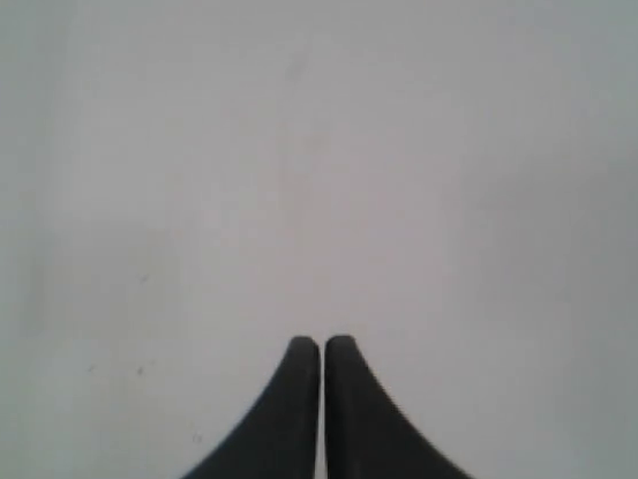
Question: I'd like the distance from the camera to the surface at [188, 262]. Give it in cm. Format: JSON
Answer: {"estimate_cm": 69.9}

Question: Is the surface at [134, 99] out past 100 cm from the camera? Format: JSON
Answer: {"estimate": false}

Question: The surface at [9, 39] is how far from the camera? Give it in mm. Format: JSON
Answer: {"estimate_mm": 870}

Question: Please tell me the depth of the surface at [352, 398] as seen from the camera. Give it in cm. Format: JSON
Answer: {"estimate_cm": 9.2}

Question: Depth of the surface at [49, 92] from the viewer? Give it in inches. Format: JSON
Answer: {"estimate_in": 32.5}

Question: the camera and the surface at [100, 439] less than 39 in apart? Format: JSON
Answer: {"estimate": true}

